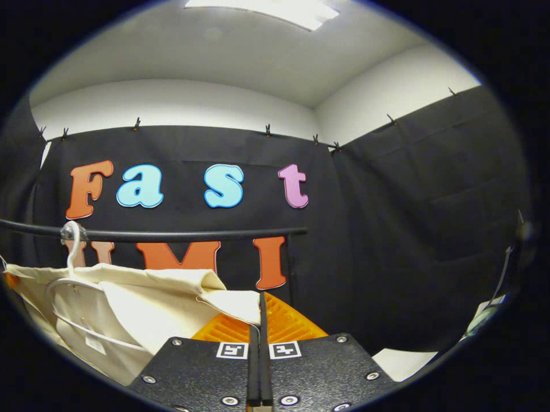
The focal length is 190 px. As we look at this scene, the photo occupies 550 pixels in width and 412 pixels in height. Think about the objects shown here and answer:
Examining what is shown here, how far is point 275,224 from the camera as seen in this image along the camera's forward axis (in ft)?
2.87

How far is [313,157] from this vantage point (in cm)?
120.8

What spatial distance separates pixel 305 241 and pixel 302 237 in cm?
2.9

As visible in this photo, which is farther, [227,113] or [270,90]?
[270,90]

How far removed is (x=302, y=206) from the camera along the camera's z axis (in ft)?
3.25

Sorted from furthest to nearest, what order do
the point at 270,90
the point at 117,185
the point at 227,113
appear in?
the point at 270,90 → the point at 227,113 → the point at 117,185

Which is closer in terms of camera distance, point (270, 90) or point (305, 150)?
point (305, 150)

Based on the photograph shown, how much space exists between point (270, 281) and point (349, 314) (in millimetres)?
698

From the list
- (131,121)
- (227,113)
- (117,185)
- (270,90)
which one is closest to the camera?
(117,185)

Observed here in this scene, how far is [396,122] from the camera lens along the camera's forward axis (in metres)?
0.97

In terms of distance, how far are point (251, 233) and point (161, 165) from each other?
0.69m

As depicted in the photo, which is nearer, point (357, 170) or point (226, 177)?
point (226, 177)

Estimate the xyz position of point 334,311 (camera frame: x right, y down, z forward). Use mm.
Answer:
(382, 708, 896)

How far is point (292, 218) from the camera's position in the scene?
93.7cm

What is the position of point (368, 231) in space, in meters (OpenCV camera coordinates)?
(0.609, 0.180, 1.067)

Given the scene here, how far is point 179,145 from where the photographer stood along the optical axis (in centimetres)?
80.4

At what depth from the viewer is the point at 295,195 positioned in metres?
0.99

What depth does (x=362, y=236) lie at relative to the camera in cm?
109.0

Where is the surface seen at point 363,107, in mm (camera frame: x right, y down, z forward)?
(851, -1033, 1326)

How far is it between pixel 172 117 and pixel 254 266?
1165 mm

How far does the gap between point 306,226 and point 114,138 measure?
3.999 ft

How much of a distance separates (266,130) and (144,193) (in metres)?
0.83

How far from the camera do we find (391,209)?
3.231ft
